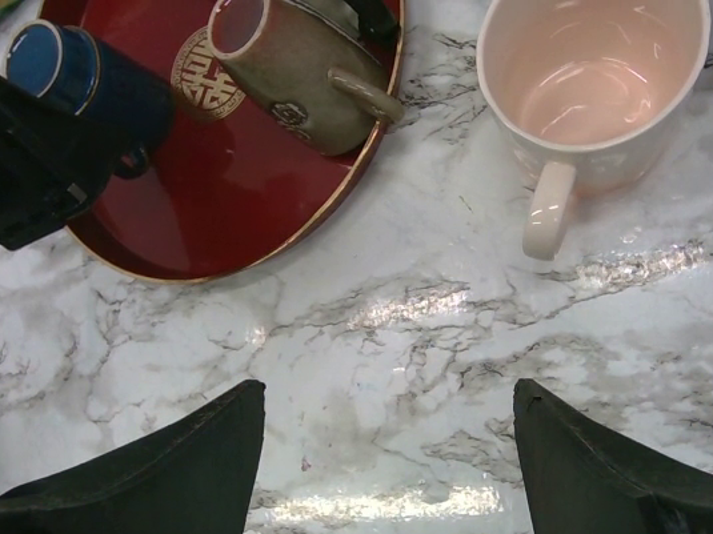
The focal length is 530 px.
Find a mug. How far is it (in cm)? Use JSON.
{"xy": [288, 56], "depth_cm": 25.2}
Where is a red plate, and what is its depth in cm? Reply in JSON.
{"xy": [232, 192], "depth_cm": 35.4}
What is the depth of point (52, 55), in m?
0.30
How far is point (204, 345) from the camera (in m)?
0.36
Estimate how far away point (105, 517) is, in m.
0.07
